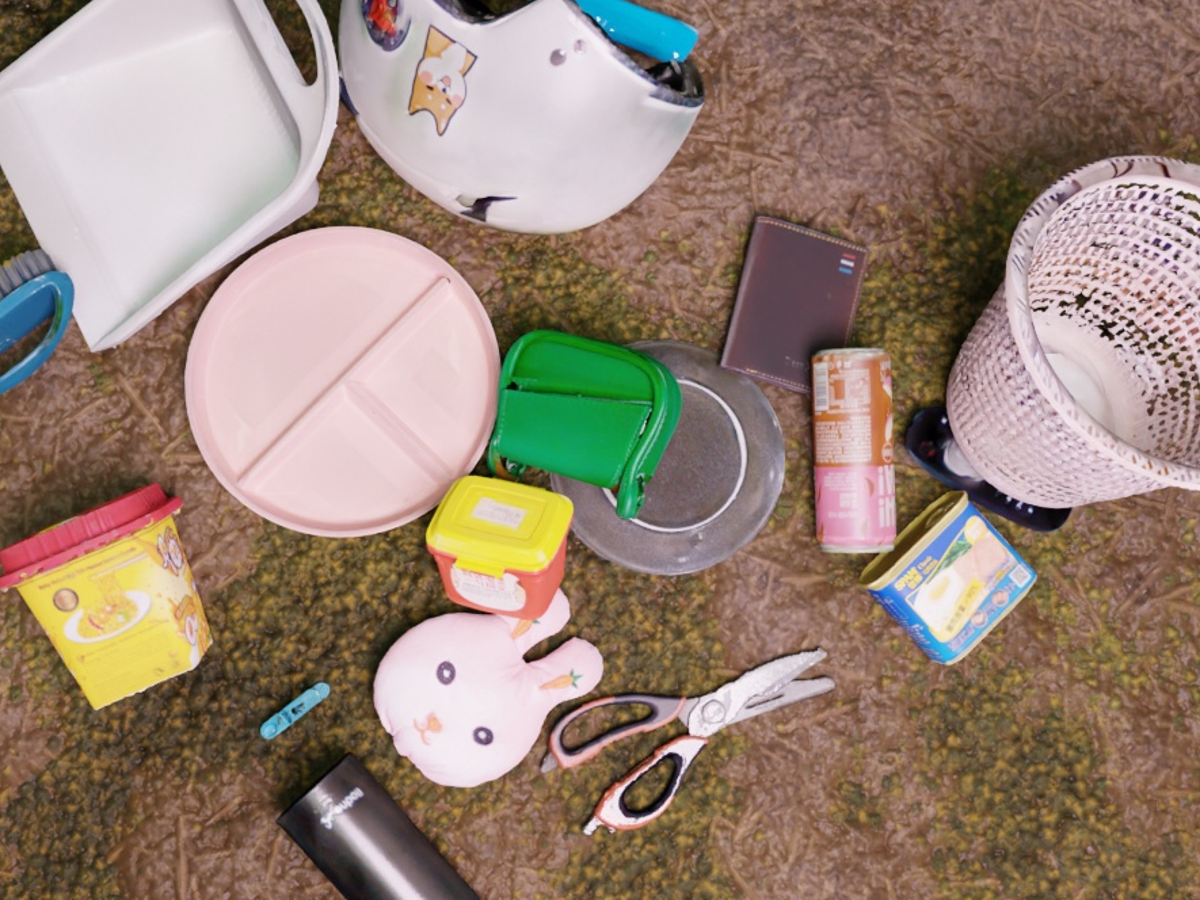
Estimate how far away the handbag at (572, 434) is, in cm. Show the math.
Opposite edges: (499, 375), (673, 434)
Physical size ≈ 13.1 cm
Size in pixels = √((673 - 499)² + (434 - 375)²) = 184 px
Focal length ≈ 1240 px
Distance from the camera = focal length · physical size / size in pixels = 1240 · 13.1 / 184 = 88.3 cm
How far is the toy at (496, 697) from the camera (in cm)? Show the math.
Opposite edges: (399, 755), (588, 641)
Physical size ≈ 15.8 cm
Size in pixels = √((588 - 399)² + (755 - 641)²) = 221 px
Distance from the camera = focal length · physical size / size in pixels = 1240 · 15.8 / 221 = 88.7 cm
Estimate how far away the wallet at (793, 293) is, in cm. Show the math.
Opposite edges: (814, 229), (777, 385)
Physical size ≈ 12.1 cm
Size in pixels = √((814 - 777)² + (385 - 229)²) = 160 px
Distance from the camera = focal length · physical size / size in pixels = 1240 · 12.1 / 160 = 93.8 cm
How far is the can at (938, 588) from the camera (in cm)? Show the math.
Opposite edges: (899, 625), (999, 533)
Physical size ≈ 10.0 cm
Size in pixels = √((999 - 899)² + (625 - 533)²) = 136 px
Distance from the camera = focal length · physical size / size in pixels = 1240 · 10.0 / 136 = 91.2 cm
